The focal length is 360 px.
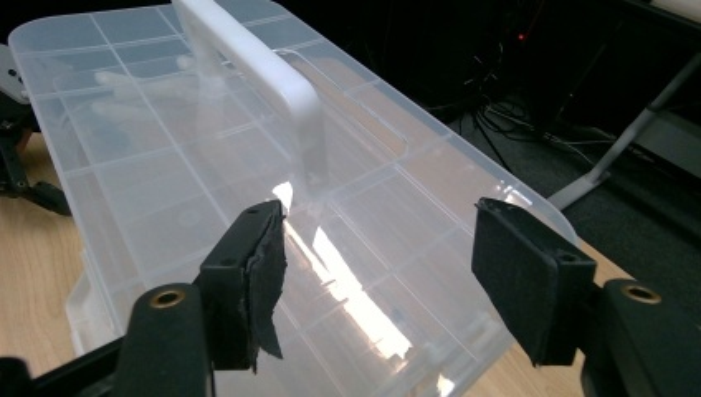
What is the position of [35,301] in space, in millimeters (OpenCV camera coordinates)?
(-250, 82, 284)

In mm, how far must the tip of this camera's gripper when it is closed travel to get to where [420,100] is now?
1744

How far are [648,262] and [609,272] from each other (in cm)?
119.8

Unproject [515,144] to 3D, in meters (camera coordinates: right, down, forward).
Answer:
(0.767, -0.249, 1.662)

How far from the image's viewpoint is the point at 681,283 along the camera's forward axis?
4.015 feet

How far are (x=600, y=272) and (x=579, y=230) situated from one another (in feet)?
3.70

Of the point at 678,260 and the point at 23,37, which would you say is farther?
the point at 678,260

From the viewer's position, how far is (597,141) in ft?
5.55

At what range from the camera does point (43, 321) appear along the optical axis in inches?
10.80

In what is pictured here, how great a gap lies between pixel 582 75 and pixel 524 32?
47.6 cm

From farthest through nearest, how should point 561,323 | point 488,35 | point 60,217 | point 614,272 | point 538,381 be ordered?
point 488,35
point 614,272
point 60,217
point 538,381
point 561,323

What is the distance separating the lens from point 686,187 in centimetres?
157.8

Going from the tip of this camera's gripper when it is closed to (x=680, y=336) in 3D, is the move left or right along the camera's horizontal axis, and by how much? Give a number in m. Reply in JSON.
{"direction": "right", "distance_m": 0.041}

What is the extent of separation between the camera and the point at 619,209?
1445 millimetres

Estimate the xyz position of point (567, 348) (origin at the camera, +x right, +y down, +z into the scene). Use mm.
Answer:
(44, 30, 71)

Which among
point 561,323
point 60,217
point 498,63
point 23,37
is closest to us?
point 561,323

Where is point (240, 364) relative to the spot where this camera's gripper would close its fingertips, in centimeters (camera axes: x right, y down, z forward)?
(-3.0, 2.6, -4.2)

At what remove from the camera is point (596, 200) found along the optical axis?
1461 millimetres

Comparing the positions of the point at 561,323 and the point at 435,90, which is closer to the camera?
the point at 561,323

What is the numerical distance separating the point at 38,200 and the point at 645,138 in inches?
67.53

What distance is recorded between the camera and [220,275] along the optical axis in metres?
0.07

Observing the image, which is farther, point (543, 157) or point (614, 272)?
point (543, 157)

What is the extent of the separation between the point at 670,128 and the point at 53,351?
170.4 cm

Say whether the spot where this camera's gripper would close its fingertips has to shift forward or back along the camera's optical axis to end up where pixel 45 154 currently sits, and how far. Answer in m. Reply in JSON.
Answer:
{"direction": "forward", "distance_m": 0.270}

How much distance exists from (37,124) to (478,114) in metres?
1.74

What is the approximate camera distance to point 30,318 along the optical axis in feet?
0.90

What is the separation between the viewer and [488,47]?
160.1cm
